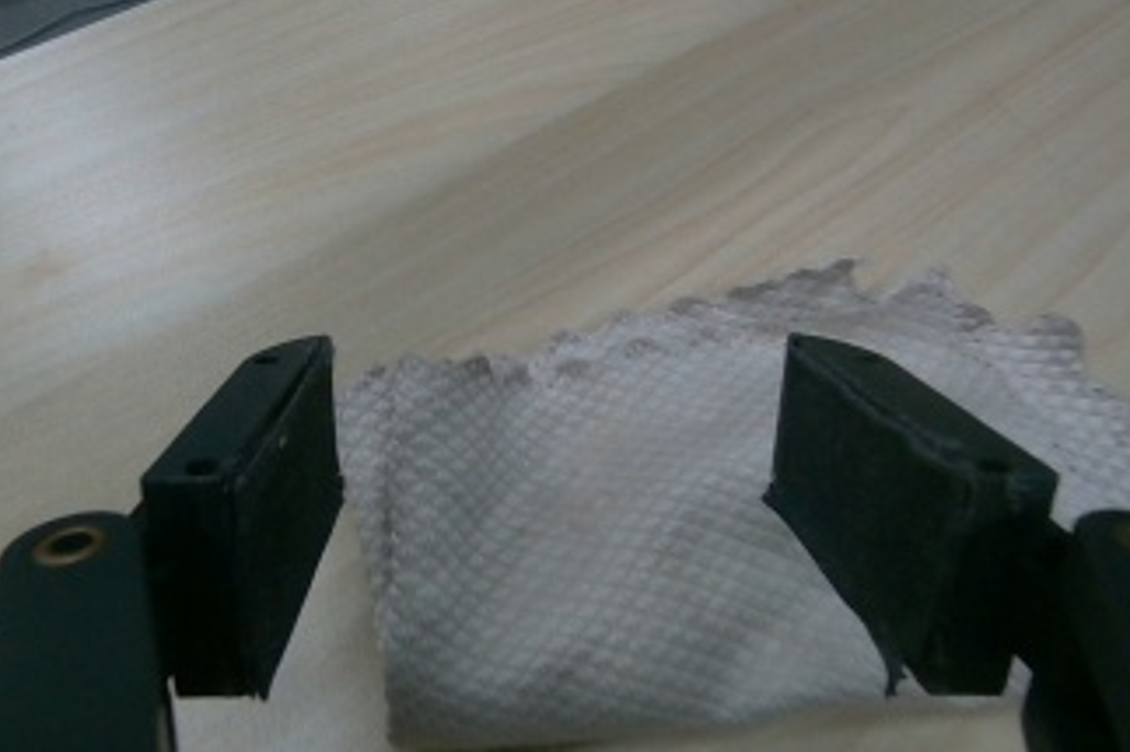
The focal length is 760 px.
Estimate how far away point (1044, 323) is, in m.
0.15
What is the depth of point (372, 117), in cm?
20.2
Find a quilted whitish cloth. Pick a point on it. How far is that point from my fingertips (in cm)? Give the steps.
Where the fingertips would meet: pixel (560, 383), depth ≈ 11.4 cm
Quilted whitish cloth: pixel (606, 603), depth ≈ 9.8 cm
Ahead = object depth - fingertip depth = 9.8 - 11.4 = -1.6 cm
Right of the fingertips ≈ 0.5 cm
Down from the fingertips ≈ 2.7 cm
Distance = √(ahead² + right² + down²) = √((-1.6)² + 0.5² + 2.7²) = 3.2 cm
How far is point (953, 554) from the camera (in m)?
0.07
